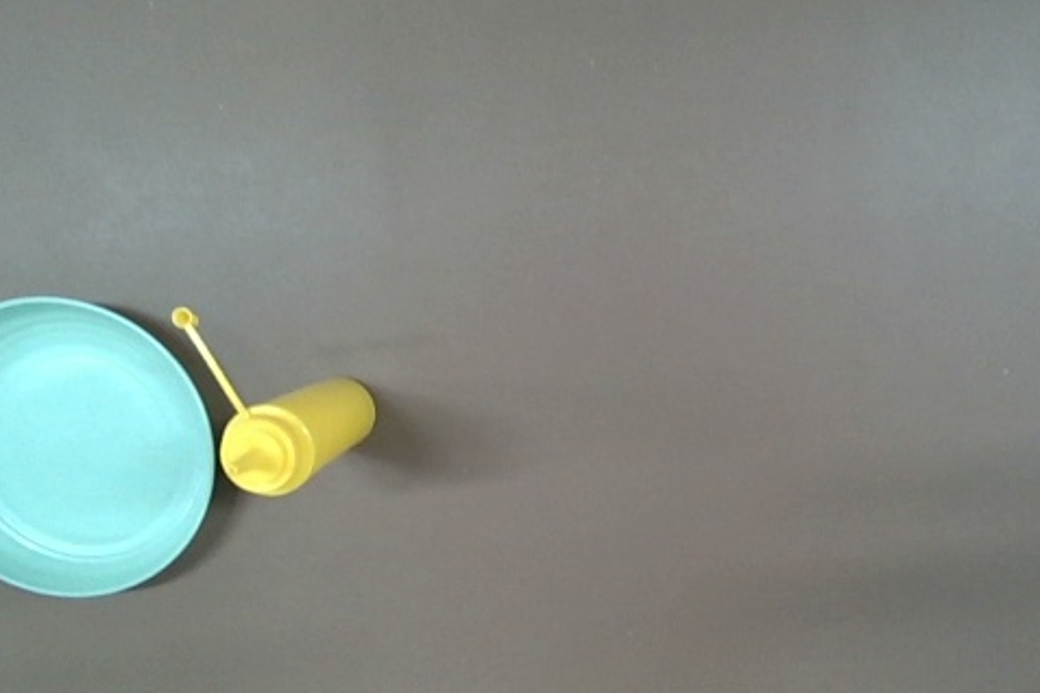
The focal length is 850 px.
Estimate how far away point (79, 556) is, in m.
0.572
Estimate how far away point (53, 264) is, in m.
0.548
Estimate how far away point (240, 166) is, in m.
0.539
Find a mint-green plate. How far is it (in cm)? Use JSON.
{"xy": [55, 428], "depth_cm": 56.2}
